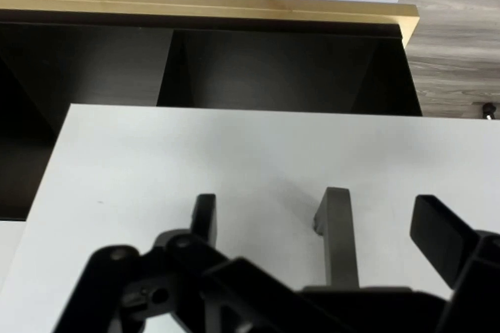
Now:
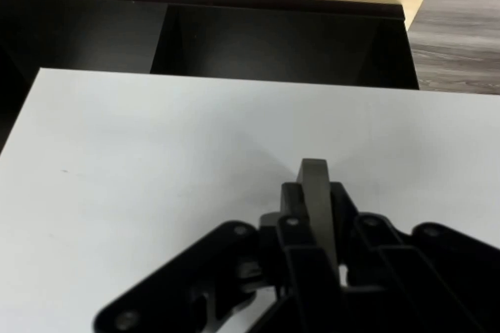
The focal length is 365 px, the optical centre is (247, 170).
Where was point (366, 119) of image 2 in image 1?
[378, 147]
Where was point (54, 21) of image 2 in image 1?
[64, 48]
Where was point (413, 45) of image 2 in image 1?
[409, 60]
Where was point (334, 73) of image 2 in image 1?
[335, 90]
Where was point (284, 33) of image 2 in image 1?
[286, 54]
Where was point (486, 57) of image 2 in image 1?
[481, 67]
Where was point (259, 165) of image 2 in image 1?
[281, 193]
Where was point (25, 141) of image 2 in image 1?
[63, 176]
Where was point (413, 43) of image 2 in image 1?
[409, 57]
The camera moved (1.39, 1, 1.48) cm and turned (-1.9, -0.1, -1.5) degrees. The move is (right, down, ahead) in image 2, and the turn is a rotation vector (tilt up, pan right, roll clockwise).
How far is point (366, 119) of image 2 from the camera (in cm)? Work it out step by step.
In image 1: (378, 147)
Lens distortion: small
Corrected for the turn = (378, 147) rotated by (1.9, 0.1, 1.5) degrees = (380, 138)
Parallax in y = 138 - 119 = 19 px
Pixels from centre = 138 - 170 = -32 px
Depth = (focal length · move down - pixels from centre · move ahead) / parallax = (365 · 1 - (-32) · 1.48) / 19 = (365 - (-47.36)) / 19 = 412.36 / 19 = 21.7 cm
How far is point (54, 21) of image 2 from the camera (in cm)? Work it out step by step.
In image 1: (64, 48)
Lens distortion: small
Corrected for the turn = (64, 48) rotated by (1.9, 0.1, 1.5) degrees = (66, 30)
Parallax in x = 66 - 54 = 12 px
Pixels from centre = 66 - 247 = -181 px
Depth = (focal length · move right - pixels from centre · move ahead) / parallax = (365 · 1.39 - (-181) · 1.48) / 12 = (507.35 - (-267.88)) / 12 = 775.23 / 12 = 64.6 cm
